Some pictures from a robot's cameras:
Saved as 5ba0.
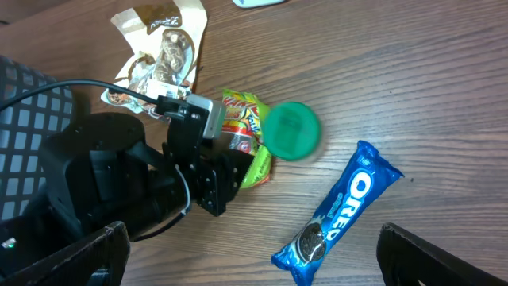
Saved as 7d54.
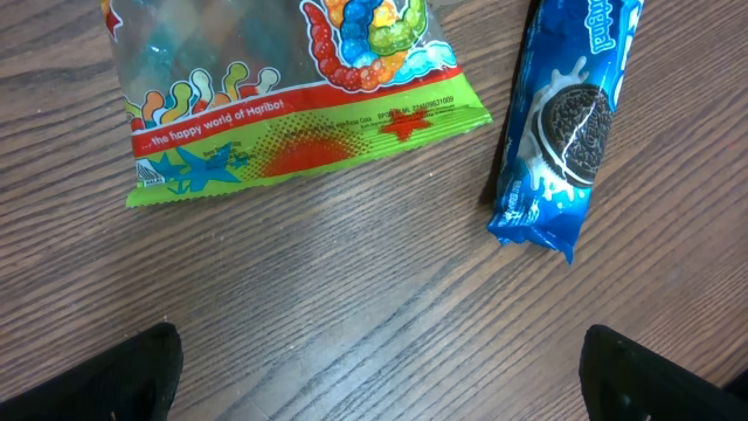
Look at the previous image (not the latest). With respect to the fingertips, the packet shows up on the right side of the frame.
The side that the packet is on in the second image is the right.
